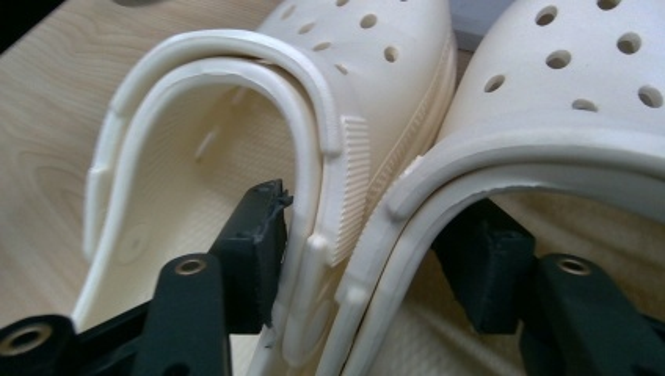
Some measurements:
Tell me if the spot at (272, 52) is beyond 3 cm from the camera. Reply YES or NO.

YES.

Looking at this photo, what's the depth of the spot at (182, 30), in cm?

~27.7 cm.

Say which is more distant from the camera: the spot at (574, 39) or the spot at (474, 184).

The spot at (574, 39).

does the spot at (532, 271) sit further than 10 cm away from the lens
Reply YES or NO.

NO.

Where along the depth axis is the spot at (485, 354), counting from the camera, in cm?

~12.9 cm.

Estimate the distance between the camera and the spot at (507, 49). Answer in cm.

~11.5 cm.

